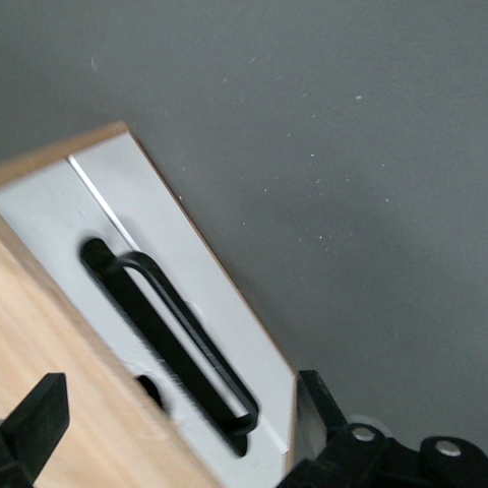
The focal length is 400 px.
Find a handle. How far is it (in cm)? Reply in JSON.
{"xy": [105, 266], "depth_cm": 25.7}
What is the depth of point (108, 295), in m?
0.252
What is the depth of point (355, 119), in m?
0.332
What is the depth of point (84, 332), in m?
0.224
